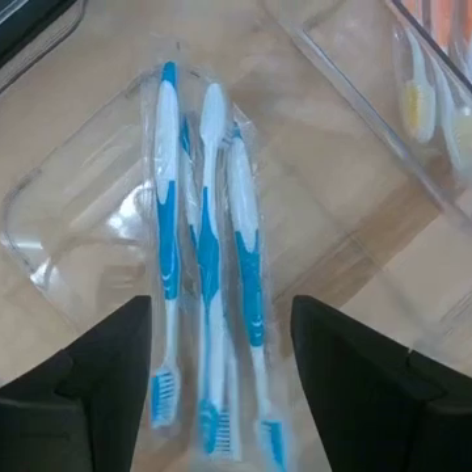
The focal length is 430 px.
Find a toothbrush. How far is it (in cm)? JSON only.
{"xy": [168, 378], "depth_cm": 21.7}
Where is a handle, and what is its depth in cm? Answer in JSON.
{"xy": [17, 30], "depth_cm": 22.9}
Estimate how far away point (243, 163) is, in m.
0.225
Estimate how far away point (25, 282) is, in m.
0.231
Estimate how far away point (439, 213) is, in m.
0.237
